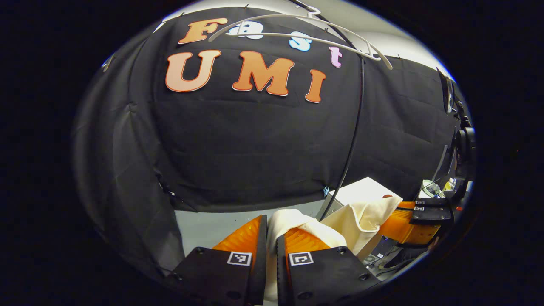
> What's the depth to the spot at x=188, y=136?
0.665 meters
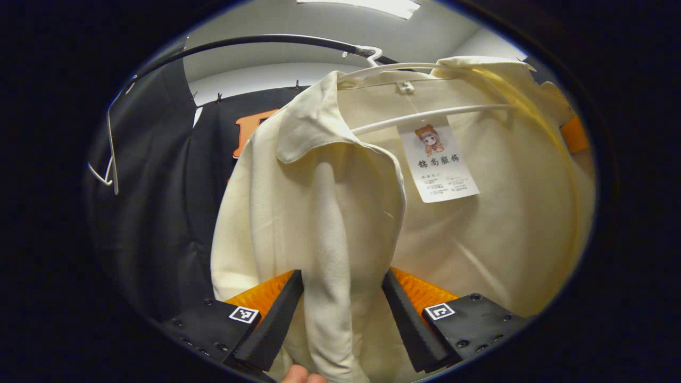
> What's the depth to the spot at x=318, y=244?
0.117 meters
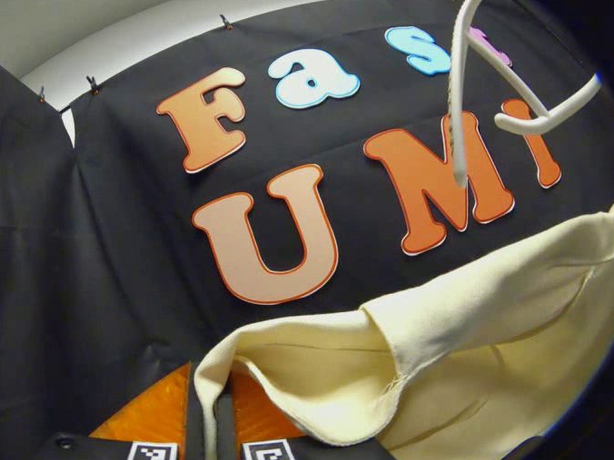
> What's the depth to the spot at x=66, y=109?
0.723 meters
